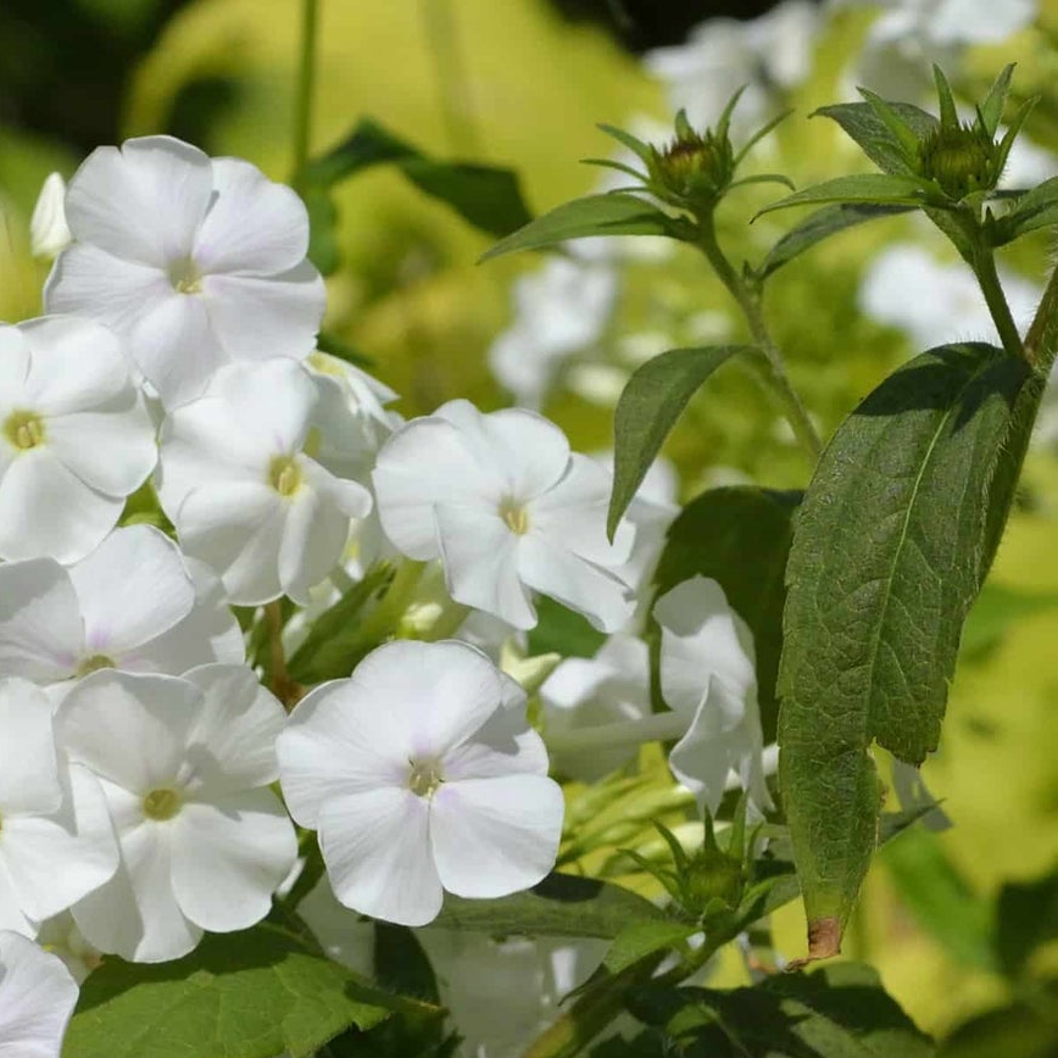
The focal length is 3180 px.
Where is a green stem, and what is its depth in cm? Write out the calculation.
Location: (761, 338)
Edges: (705, 220), (819, 458)
Span in pixels = √((819 − 705)² + (458 − 220)²) = 264 px
Real span ≈ 2.5 cm
Depth = focal length × real span ÷ span in pixels = 3180 × 2.5 ÷ 264 = 30.1 cm
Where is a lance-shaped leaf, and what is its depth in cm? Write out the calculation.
Location: (884, 599)
Edges: (809, 952), (963, 344)
Span in pixels = √((963 − 809)² + (952 − 344)²) = 627 px
Real span ≈ 5.2 cm
Depth = focal length × real span ÷ span in pixels = 3180 × 5.2 ÷ 627 = 26.4 cm
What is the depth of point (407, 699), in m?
0.276
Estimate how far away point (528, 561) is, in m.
0.295
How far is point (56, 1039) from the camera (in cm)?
26.2
